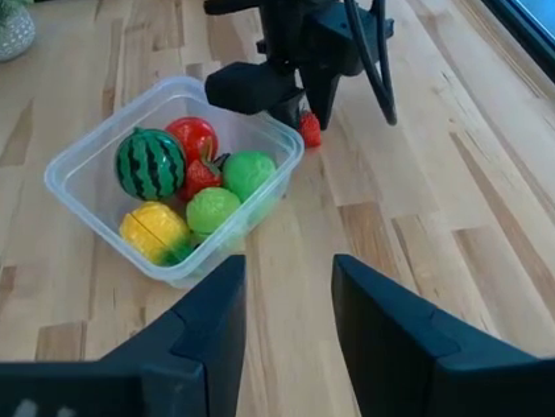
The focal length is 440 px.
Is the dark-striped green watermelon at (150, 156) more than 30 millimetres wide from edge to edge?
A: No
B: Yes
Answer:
B
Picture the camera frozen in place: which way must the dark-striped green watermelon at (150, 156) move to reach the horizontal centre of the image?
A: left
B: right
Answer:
B
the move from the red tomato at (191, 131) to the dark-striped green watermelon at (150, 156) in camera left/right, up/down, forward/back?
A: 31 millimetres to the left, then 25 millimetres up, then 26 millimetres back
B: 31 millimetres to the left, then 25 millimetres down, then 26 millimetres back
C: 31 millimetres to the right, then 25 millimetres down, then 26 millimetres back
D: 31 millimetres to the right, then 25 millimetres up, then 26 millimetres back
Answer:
B
